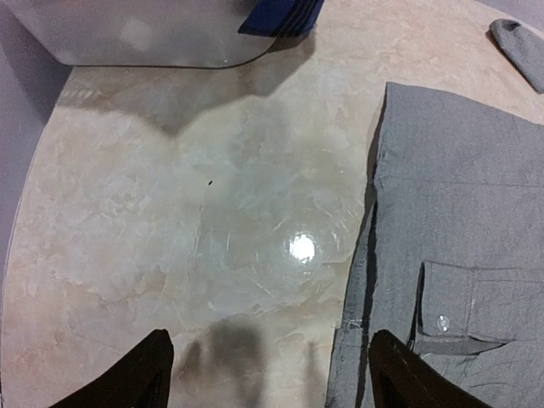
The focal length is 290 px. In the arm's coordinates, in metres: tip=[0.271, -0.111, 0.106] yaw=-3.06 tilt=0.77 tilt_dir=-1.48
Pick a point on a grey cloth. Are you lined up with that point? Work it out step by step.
Grey cloth: at (454, 254)
Going straight down, the gripper lands at: (270, 323)
Offset right in the picture ~ 0.149 m
Offset up in the picture ~ 0.044 m
Picture right, in the arm's axes = (cos(yaw), sin(yaw)) = (cos(-3.06), sin(-3.06)) = (-0.997, -0.082)
Picture up, in the arm's axes = (-sin(yaw), cos(yaw)) = (0.082, -0.997)
Move = offset right * picture right + offset up * picture up = 0.149 * (-0.997, -0.082) + 0.044 * (0.082, -0.997) = (-0.145, -0.056) m
Goal = tip + move = (0.271, -0.111) + (-0.145, -0.056) = (0.126, -0.167) m
Distance to move = sqrt((-0.145)**2 + (-0.056)**2) = 0.155 m
Lined up (within 0.02 m)? 0.155 >= 0.02, so no
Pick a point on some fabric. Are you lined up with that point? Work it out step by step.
Fabric: at (274, 19)
Going straight down, the gripper lands at: (270, 323)
Offset right in the picture ~ 0.002 m
Offset up in the picture ~ 0.207 m
Picture right, in the arm's axes = (cos(yaw), sin(yaw)) = (cos(-3.06), sin(-3.06)) = (-0.997, -0.082)
Picture up, in the arm's axes = (-sin(yaw), cos(yaw)) = (0.082, -0.997)
Move = offset right * picture right + offset up * picture up = 0.002 * (-0.997, -0.082) + 0.207 * (0.082, -0.997) = (0.015, -0.207) m
Goal = tip + move = (0.271, -0.111) + (0.015, -0.207) = (0.286, -0.318) m
Distance to move = sqrt(0.015**2 + (-0.207)**2) = 0.208 m
Lined up (within 0.02 m)? 0.208 >= 0.02, so no
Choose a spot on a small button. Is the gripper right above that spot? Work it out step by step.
Small button: at (443, 322)
Going straight down, the gripper lands at: (270, 323)
Offset right in the picture ~ 0.133 m
Offset up in the picture ~ -0.010 m
Picture right, in the arm's axes = (cos(yaw), sin(yaw)) = (cos(-3.06), sin(-3.06)) = (-0.997, -0.082)
Picture up, in the arm's axes = (-sin(yaw), cos(yaw)) = (0.082, -0.997)
Move = offset right * picture right + offset up * picture up = 0.133 * (-0.997, -0.082) + (-0.010) * (0.082, -0.997) = (-0.133, -0.001) m
Goal = tip + move = (0.271, -0.111) + (-0.133, -0.001) = (0.138, -0.112) m
Distance to move = sqrt((-0.133)**2 + (-0.001)**2) = 0.133 m
Lined up (within 0.02 m)? 0.133 >= 0.02, so no
